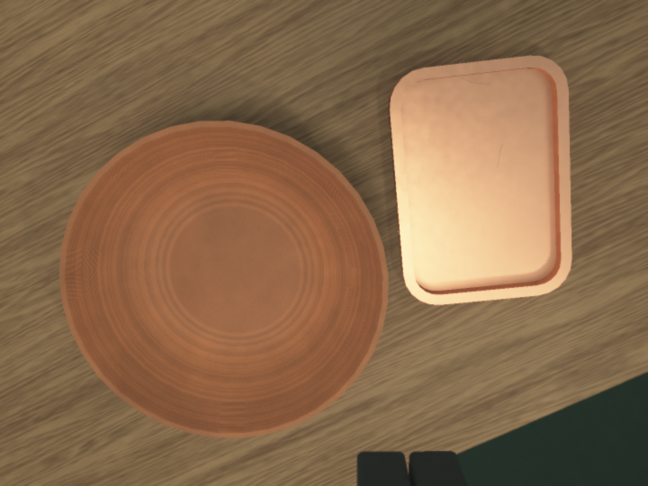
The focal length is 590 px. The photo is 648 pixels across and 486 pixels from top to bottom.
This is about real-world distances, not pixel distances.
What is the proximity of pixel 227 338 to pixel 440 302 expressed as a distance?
13.2cm

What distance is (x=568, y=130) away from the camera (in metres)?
0.326

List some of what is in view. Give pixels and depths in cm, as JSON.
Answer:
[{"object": "tray", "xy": [482, 179], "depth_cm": 34.1}, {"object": "bowl", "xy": [223, 279], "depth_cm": 35.7}]

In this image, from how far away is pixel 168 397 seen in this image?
348mm

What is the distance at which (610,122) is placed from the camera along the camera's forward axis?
33.5cm

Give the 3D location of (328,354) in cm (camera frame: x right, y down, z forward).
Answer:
(0.3, 6.6, 34.7)

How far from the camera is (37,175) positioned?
350 mm

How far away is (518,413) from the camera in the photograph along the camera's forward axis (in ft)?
1.234

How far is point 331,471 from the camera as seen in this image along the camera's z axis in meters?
0.389

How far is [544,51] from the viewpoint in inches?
12.90

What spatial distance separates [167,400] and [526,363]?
0.722 ft

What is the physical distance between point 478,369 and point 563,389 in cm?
5.6

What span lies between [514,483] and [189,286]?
2.255ft

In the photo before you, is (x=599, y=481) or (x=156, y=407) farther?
(x=599, y=481)

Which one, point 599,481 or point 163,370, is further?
point 599,481

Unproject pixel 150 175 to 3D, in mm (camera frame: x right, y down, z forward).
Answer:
(-96, -37, 327)

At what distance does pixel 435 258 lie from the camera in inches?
13.86
